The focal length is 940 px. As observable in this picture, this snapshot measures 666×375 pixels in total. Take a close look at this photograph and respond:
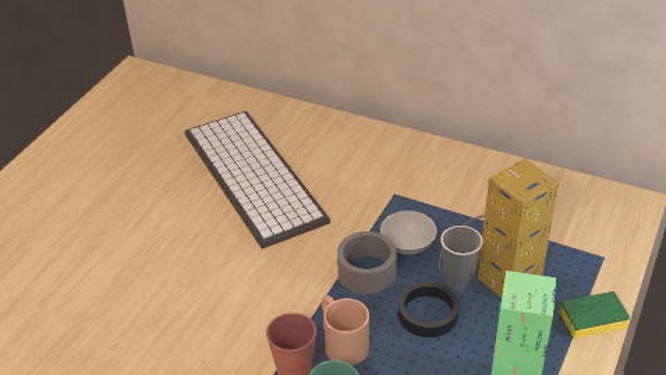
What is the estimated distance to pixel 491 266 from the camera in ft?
4.84

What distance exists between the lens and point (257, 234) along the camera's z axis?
5.229 feet

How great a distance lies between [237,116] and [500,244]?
646 millimetres

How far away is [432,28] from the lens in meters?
1.70

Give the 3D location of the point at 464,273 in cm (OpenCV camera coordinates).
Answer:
(20.6, 13.5, 146.9)

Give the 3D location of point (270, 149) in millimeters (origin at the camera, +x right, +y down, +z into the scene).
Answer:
(-115, -70, 1763)

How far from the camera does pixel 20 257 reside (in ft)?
5.22

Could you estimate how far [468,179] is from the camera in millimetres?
1708

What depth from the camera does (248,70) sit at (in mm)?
1964

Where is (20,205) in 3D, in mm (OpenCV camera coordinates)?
(-555, 32, 1689)

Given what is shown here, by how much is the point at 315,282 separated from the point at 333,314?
0.13 meters

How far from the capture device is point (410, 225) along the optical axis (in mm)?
1601

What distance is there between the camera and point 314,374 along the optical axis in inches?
50.94

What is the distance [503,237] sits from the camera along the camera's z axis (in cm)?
141.2
